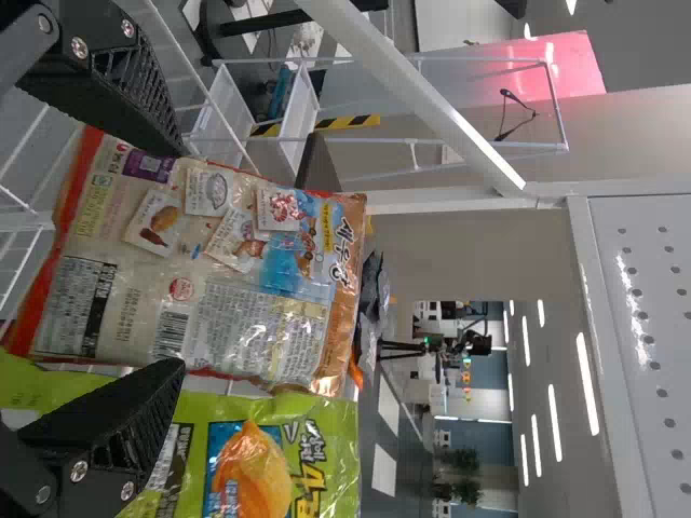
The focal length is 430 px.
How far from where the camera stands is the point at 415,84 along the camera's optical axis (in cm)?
25.0

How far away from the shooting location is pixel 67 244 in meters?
0.261

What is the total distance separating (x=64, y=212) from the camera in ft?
0.872

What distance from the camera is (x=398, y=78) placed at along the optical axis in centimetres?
24.8

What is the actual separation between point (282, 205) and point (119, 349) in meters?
0.139

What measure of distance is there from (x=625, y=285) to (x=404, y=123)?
1.810 meters

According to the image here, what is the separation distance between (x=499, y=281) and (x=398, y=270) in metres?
0.496

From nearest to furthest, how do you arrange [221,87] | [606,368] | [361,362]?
[606,368], [361,362], [221,87]

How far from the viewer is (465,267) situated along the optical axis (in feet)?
6.710

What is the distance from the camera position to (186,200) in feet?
0.924

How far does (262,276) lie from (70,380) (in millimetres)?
123

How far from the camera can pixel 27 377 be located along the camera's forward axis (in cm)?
22.5

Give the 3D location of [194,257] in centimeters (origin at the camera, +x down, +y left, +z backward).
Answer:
(0.1, 10.1, -27.6)

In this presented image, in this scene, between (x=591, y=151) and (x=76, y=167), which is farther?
(x=591, y=151)

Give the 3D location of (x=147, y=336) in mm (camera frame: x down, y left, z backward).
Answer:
(49, 124, -260)

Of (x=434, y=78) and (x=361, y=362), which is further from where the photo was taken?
(x=434, y=78)

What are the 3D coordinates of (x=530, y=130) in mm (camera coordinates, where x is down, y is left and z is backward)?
(-536, -762, -1789)

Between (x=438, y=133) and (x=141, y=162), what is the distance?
0.648 ft

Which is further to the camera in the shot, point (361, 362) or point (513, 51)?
point (513, 51)

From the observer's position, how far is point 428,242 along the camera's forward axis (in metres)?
1.931

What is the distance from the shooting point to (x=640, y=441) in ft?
0.756

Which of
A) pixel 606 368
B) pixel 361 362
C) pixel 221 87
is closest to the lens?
pixel 606 368

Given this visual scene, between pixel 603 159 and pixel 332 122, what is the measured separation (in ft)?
3.940
